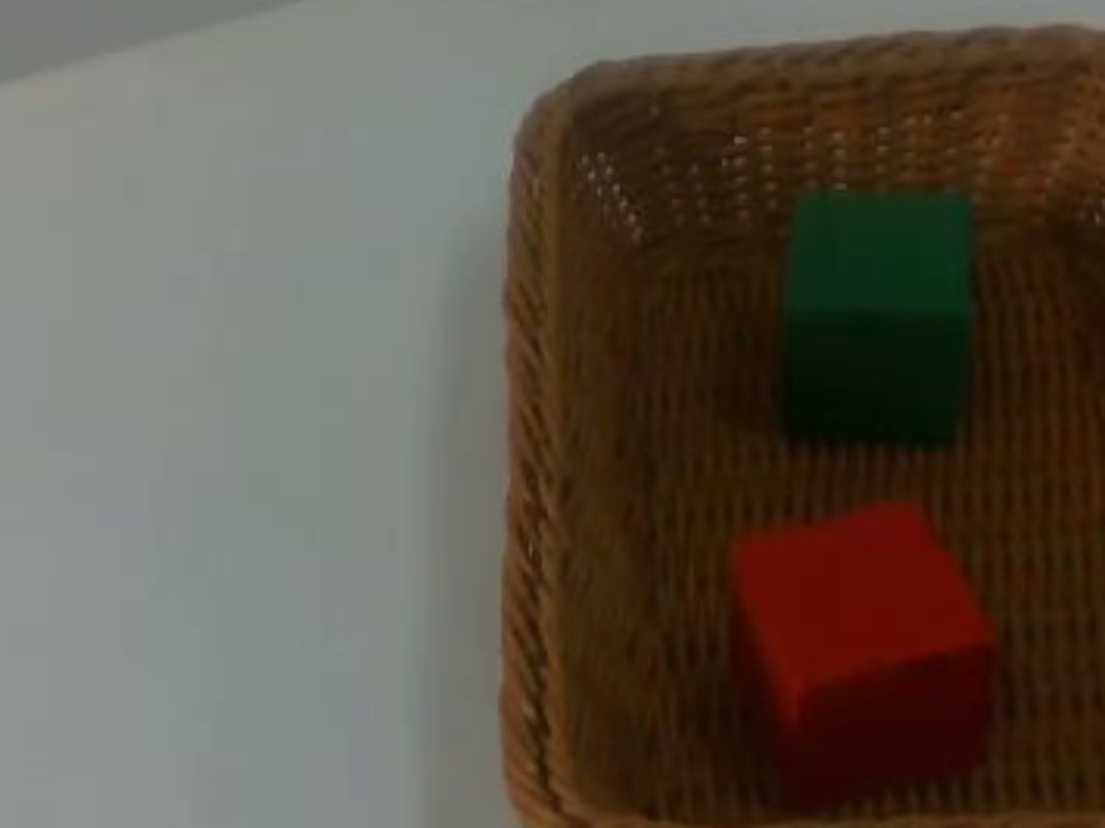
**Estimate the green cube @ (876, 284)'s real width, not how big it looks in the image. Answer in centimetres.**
about 4.9 centimetres

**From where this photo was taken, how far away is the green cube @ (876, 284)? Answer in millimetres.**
about 514 millimetres

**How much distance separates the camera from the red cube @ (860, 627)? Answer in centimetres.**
about 44.2 centimetres

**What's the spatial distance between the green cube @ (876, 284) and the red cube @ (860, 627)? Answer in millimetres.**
about 120 millimetres

